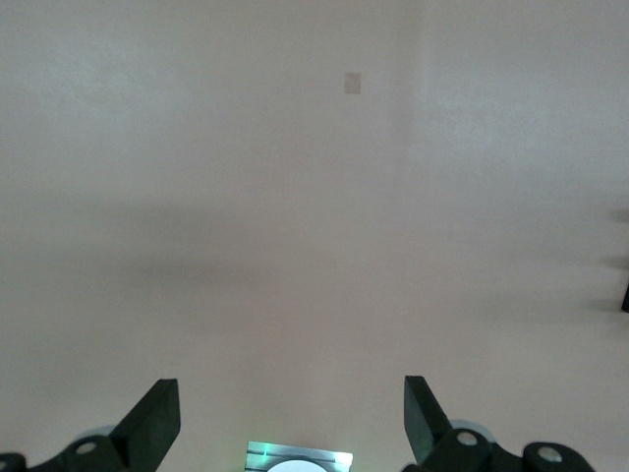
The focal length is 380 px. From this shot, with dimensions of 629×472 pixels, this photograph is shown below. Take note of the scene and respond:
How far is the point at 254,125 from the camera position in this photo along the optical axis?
582 millimetres

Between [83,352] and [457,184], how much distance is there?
2.301 ft

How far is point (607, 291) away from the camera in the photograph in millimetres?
633

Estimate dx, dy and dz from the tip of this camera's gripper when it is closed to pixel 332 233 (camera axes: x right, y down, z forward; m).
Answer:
(0.035, -0.073, 0.453)

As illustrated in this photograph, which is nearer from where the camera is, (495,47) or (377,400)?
(495,47)

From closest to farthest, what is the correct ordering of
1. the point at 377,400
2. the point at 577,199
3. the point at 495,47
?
the point at 495,47 → the point at 577,199 → the point at 377,400

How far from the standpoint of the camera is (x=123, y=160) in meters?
0.60

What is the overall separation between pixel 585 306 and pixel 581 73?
37.3 cm

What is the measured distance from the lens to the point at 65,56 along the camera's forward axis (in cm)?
56.3

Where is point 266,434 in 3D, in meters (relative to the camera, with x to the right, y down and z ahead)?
(-0.094, 0.359, 0.701)

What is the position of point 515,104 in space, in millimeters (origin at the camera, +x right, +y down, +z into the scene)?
(299, -204, 570)

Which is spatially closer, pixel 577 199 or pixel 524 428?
pixel 577 199

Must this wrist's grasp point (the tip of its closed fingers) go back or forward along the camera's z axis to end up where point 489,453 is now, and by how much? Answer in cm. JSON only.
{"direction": "back", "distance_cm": 6.6}

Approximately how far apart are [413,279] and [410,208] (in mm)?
119

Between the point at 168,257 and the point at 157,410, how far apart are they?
0.54 m

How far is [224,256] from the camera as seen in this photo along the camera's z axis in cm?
62.8

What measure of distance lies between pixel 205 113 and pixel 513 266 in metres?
0.55

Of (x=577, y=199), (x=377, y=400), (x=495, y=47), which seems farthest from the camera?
(x=377, y=400)

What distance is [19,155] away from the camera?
0.59m

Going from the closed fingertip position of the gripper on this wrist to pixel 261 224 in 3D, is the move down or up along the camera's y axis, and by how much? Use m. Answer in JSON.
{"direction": "up", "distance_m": 0.087}

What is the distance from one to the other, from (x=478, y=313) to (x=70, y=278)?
694mm

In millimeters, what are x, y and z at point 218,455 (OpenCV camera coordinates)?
(-187, 407, 713)

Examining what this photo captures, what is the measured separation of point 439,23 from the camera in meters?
0.55

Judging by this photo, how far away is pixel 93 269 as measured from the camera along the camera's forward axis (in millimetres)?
636

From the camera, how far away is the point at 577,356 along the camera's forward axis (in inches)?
25.96

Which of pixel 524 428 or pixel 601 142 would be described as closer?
pixel 601 142

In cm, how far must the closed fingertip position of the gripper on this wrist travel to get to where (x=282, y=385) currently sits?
55.4
